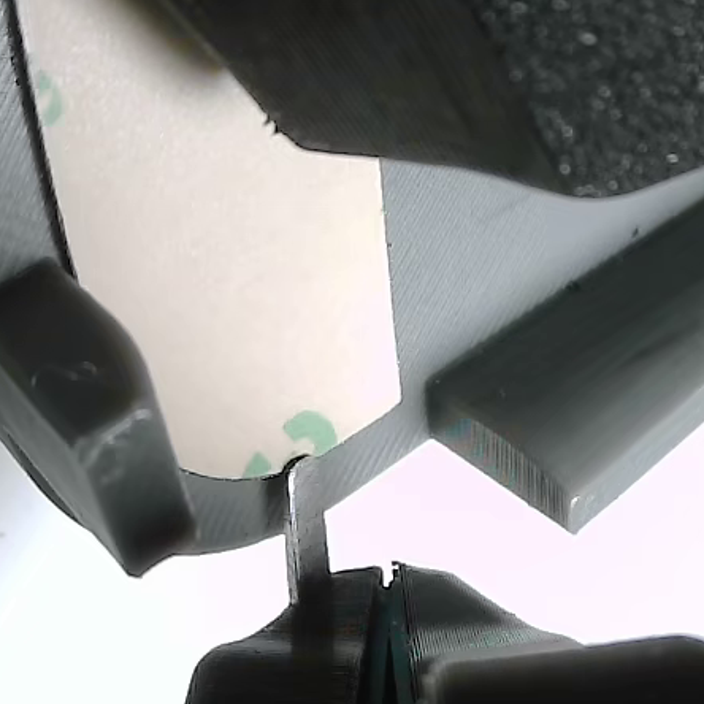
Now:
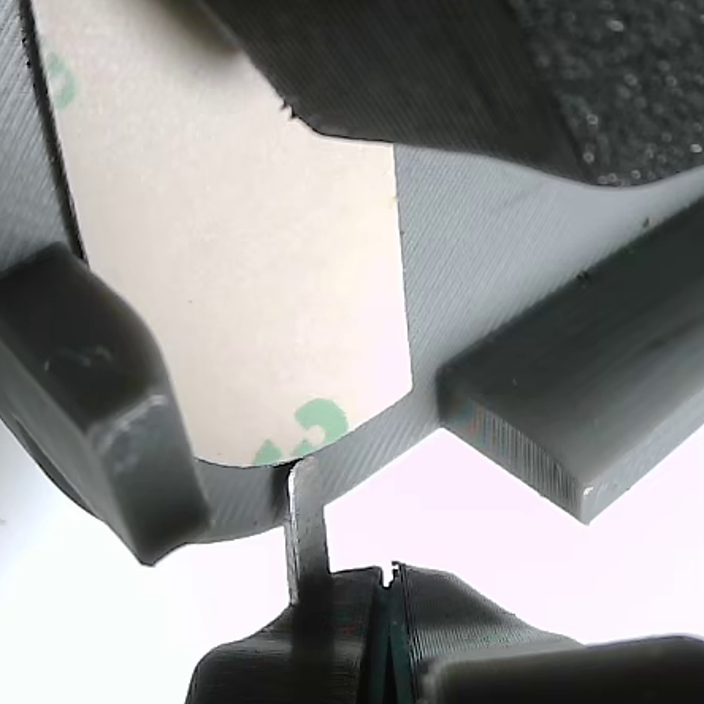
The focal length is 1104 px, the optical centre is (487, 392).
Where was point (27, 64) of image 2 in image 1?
[16, 82]
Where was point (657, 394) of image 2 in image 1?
[645, 403]
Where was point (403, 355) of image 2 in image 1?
[392, 367]
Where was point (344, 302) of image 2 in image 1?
[332, 314]
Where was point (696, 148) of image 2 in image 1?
[673, 158]
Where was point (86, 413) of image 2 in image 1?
[72, 427]
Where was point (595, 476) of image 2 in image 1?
[583, 486]
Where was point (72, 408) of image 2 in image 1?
[58, 422]
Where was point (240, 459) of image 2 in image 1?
[230, 471]
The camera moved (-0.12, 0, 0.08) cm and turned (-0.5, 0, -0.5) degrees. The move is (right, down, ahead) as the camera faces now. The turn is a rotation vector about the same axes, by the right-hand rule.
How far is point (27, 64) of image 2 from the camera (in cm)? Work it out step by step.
Same point in image 1: (16, 82)
Lens distortion: too large to triangulate
Depth ≈ 6.5 cm
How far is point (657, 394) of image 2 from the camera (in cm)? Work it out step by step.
Same point in image 1: (645, 403)
Lens distortion: small
Without the rotation = (645, 403) rotated by (0.5, 0, 0.5) degrees = (645, 395)
Disparity in x = 645 - 657 = -12 px
Pixels from centre = 645 - 487 = 158 px
Depth = (focal length · move right - pixels from centre · move ahead) / disparity = (1104 · (-0.12) - 158 · 0.08) / (-12) = (-132.48 - 12.64) / (-12) = -145.12 / (-12) = 12.1 cm
